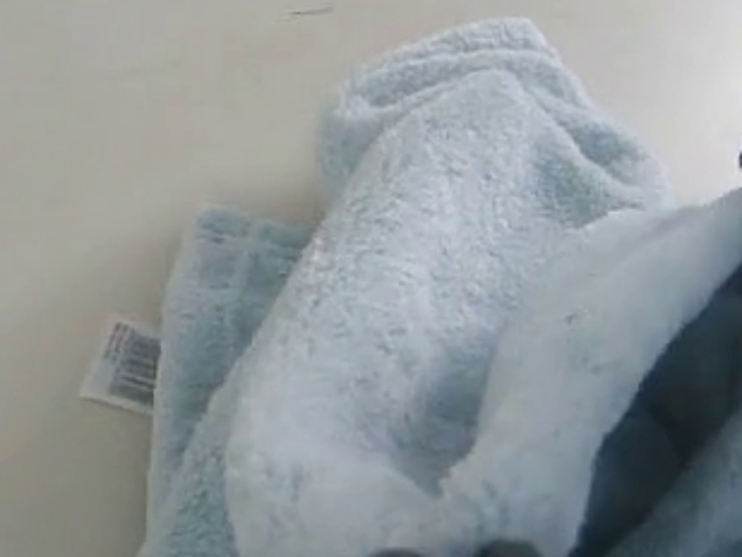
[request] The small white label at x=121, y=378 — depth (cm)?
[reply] 33.1 cm, roughly.
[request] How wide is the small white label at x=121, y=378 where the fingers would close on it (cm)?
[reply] Probably around 1.6 cm.
